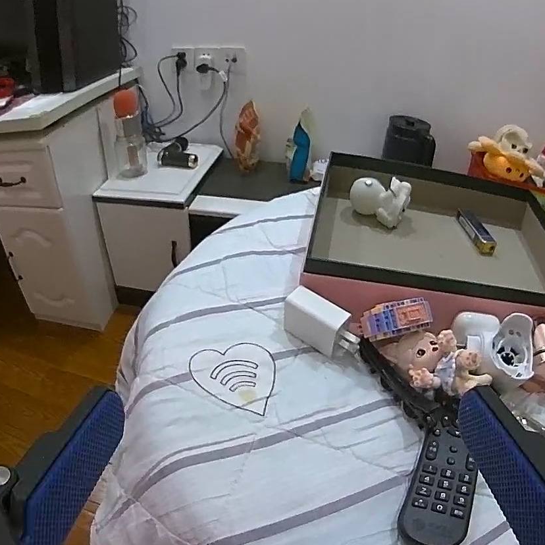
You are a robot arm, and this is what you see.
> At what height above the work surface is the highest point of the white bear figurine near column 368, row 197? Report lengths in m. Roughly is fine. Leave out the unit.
0.05
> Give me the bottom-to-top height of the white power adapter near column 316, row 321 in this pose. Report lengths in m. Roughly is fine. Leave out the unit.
0.03
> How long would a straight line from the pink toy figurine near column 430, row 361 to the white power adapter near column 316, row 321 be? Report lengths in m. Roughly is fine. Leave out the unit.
0.09
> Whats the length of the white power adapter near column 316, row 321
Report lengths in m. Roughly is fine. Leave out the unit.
0.07
